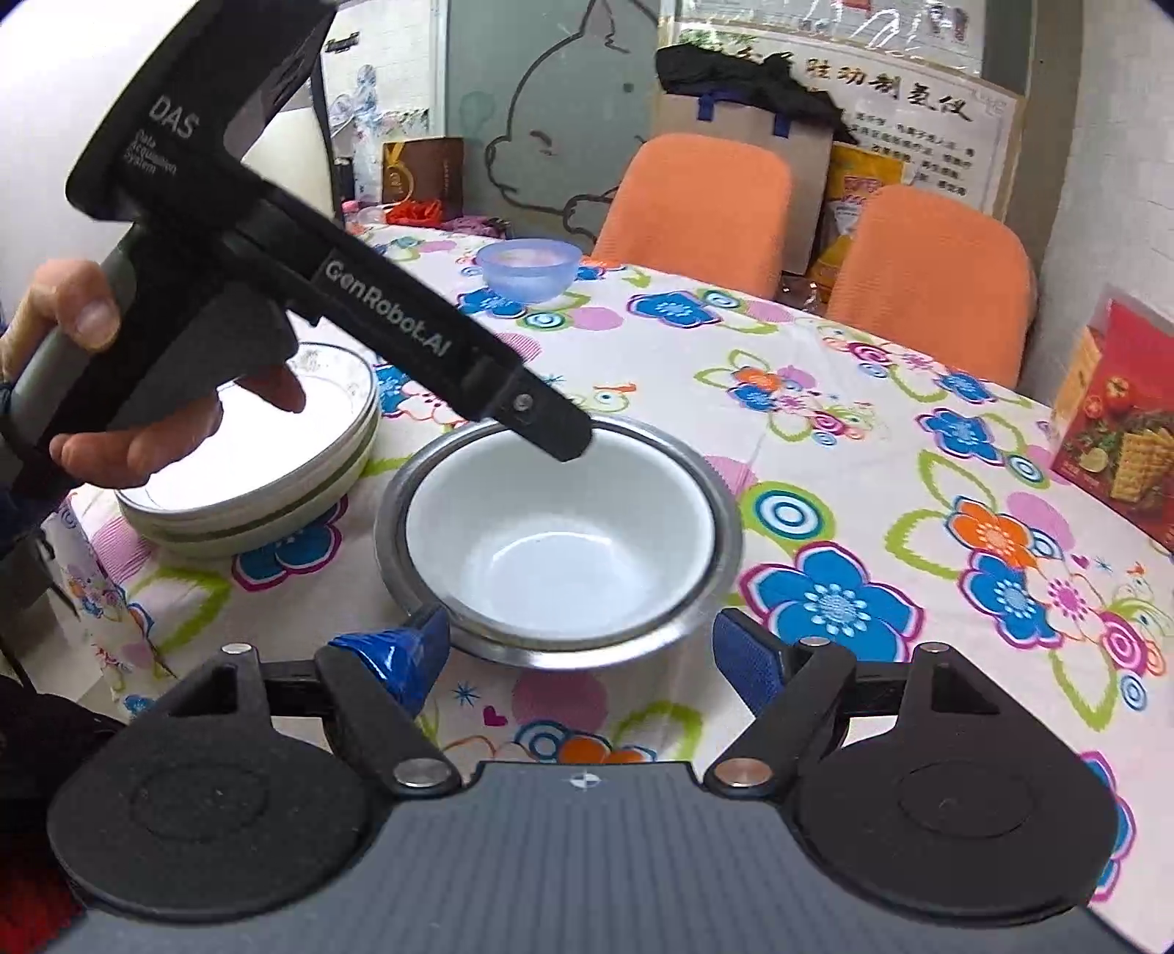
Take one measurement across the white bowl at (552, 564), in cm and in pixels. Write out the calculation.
True span: about 14.2 cm
Edges: (376, 553), (740, 535)
Span in pixels = sqrt((740 - 376)^2 + (553 - 535)^2) = 364 px
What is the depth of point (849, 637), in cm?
22.6
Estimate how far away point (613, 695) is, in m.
0.203
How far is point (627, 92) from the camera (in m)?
1.314
